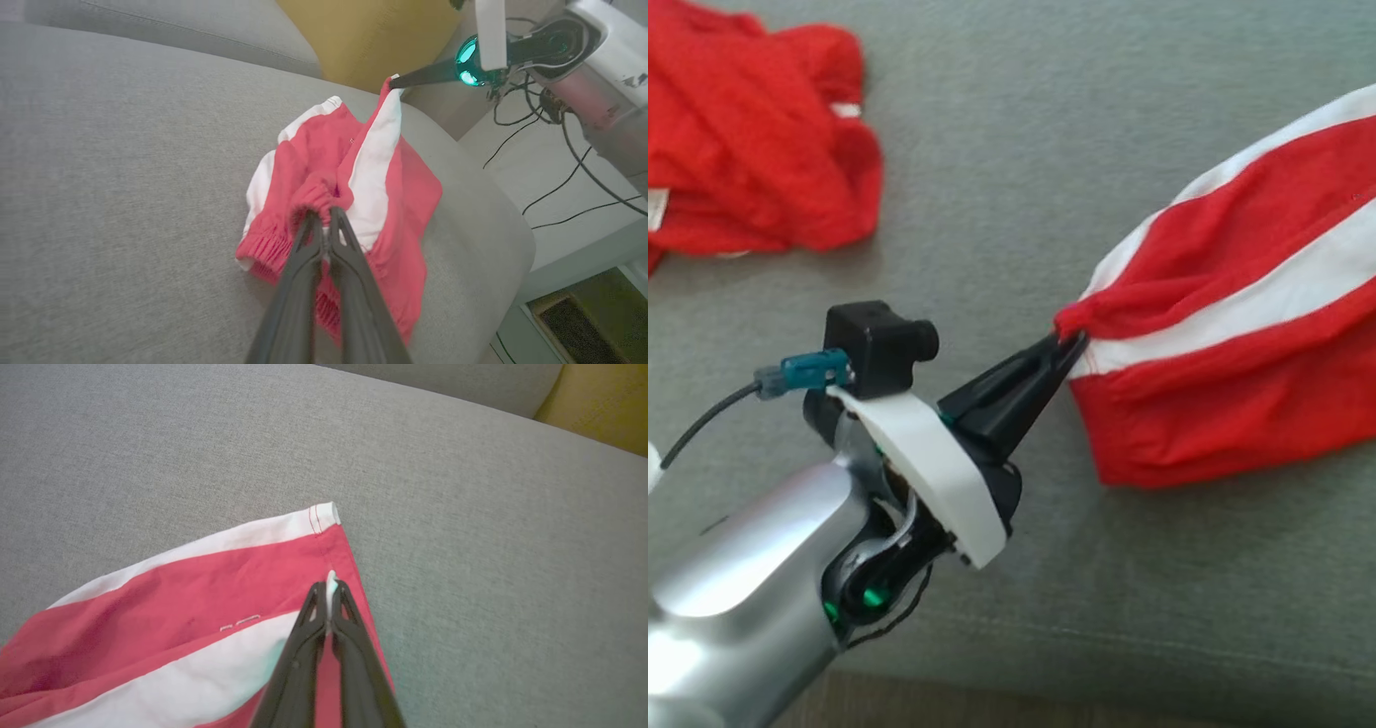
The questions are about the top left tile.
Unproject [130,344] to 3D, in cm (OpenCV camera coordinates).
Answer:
(-9.2, 8.2, 11.3)

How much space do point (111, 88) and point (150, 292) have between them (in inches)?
7.02

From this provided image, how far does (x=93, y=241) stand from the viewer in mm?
130

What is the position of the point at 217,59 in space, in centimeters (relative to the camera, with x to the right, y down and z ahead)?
(-13.6, -15.0, 31.7)

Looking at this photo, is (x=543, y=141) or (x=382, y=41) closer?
(x=382, y=41)

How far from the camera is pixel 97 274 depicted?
0.122m

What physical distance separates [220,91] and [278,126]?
0.241ft

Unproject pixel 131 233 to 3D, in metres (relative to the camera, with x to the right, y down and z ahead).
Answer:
(-0.111, 0.034, 0.141)

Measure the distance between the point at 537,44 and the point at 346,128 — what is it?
18.3cm

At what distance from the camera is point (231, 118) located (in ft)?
0.806

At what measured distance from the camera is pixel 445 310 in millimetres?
238

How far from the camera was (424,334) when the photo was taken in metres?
0.209

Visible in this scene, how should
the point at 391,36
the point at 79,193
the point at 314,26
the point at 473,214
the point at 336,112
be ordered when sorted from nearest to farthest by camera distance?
the point at 79,193, the point at 336,112, the point at 473,214, the point at 391,36, the point at 314,26

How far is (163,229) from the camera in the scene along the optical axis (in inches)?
5.93

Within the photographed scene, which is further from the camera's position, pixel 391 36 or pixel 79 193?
pixel 391 36

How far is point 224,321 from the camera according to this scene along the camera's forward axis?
0.453ft

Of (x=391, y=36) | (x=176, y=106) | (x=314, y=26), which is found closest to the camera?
(x=176, y=106)

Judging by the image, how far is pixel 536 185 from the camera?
28.61 inches

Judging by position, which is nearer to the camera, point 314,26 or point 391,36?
point 391,36

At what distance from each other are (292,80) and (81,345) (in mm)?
352

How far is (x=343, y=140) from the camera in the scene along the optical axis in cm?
25.9

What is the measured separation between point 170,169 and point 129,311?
3.69 inches
